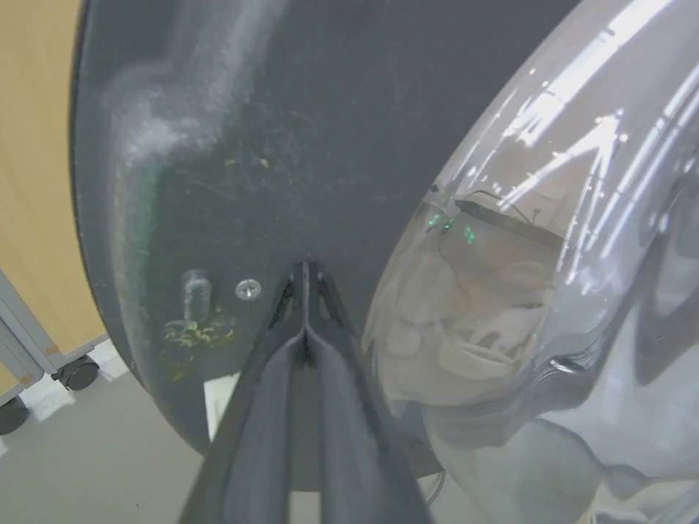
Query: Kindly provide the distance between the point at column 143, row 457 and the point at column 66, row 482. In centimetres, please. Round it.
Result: 12
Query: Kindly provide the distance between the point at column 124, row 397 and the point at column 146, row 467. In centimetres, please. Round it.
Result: 17
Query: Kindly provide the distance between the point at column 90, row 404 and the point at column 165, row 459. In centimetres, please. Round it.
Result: 22
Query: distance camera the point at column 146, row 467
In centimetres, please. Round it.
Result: 55
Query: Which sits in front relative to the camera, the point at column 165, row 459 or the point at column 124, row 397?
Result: point at column 165, row 459
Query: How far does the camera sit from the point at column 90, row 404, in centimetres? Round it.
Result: 63
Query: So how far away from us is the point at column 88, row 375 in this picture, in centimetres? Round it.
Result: 66
